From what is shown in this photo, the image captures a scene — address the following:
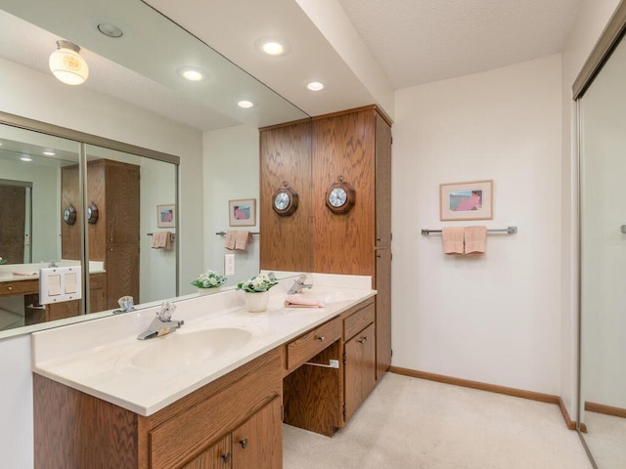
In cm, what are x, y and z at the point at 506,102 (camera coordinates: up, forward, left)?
(105, 251, -152)

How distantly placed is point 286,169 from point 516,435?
7.99 ft

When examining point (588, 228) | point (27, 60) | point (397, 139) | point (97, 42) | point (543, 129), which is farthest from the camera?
point (397, 139)

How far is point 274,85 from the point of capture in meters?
2.16

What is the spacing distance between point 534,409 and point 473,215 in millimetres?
1489

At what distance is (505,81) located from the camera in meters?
2.51

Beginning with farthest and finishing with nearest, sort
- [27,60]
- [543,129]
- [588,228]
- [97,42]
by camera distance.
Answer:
[543,129] > [588,228] > [97,42] > [27,60]

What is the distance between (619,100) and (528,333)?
1.71m

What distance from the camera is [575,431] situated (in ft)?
6.76

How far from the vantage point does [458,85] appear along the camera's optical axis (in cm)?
267

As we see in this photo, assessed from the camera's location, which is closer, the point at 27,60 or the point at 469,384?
the point at 27,60

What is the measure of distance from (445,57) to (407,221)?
1.31 metres

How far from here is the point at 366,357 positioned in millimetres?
2340

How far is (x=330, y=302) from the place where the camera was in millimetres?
2195

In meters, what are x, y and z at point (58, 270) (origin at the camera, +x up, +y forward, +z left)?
(-0.13, 1.17, 0.94)

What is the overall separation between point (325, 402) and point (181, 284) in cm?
116

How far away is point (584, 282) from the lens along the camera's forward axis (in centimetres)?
197

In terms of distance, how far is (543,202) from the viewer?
240 centimetres

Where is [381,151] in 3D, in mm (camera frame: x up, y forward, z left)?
(689, 2650, -575)

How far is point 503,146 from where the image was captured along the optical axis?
2.51 m

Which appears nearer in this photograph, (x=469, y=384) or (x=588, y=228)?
(x=588, y=228)

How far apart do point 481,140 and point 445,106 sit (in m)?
0.43

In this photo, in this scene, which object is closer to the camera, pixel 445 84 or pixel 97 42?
pixel 97 42
